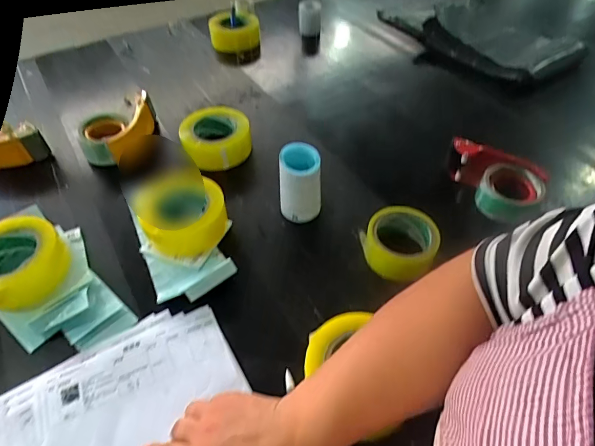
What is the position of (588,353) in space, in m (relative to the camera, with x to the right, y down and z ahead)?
(0.142, 0.064, 0.197)

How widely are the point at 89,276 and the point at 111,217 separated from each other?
0.123 metres

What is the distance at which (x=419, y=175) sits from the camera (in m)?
1.107

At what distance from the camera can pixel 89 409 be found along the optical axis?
0.453 m

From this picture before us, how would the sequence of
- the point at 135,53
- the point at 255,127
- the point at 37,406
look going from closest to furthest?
the point at 37,406 < the point at 255,127 < the point at 135,53

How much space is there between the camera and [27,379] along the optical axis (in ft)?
1.577

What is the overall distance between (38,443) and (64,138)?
58.3 cm

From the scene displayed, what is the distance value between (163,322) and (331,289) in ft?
0.754

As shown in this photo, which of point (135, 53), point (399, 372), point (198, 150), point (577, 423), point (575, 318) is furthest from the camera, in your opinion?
point (135, 53)

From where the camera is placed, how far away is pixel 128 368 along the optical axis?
18.96 inches

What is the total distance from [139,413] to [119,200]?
38.2 cm

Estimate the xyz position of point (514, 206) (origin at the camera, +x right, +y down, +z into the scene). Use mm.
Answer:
(330, -25, 613)

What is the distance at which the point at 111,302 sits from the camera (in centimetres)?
54.7

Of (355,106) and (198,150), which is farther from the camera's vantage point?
(355,106)

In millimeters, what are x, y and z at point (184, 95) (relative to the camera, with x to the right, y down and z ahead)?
(-271, -306, 966)

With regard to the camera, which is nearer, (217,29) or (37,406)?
(37,406)

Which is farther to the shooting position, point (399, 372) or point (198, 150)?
point (198, 150)

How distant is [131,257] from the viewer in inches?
23.65

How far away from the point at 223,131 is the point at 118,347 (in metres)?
0.456

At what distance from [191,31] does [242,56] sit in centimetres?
22.1

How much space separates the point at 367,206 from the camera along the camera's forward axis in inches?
27.36

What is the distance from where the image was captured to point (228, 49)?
1.134m

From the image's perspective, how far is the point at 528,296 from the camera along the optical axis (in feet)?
0.907
